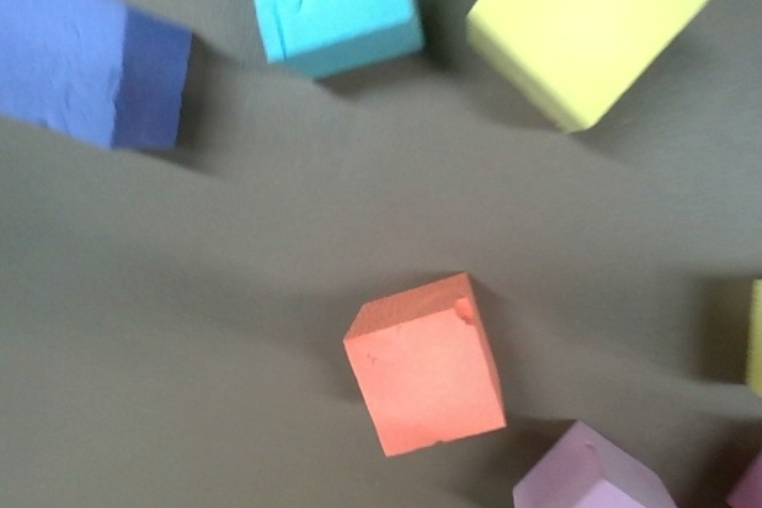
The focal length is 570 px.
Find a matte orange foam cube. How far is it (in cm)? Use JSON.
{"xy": [426, 361], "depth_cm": 25.3}
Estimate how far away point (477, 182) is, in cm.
28.6
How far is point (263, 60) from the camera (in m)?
0.278
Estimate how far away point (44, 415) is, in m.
0.359
